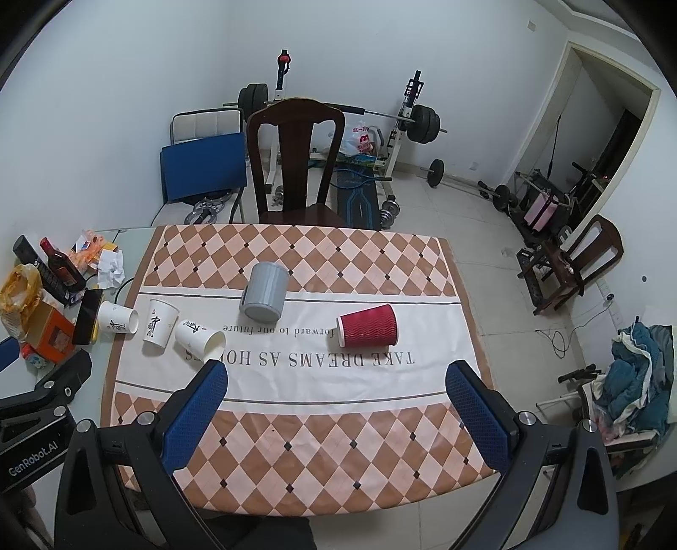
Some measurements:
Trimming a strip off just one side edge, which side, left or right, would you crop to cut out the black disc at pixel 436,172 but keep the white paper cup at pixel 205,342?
right
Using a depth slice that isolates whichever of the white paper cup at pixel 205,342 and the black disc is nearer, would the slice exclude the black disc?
yes
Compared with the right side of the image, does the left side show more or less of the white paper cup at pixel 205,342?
more
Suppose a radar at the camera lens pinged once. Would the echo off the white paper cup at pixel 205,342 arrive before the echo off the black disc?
yes
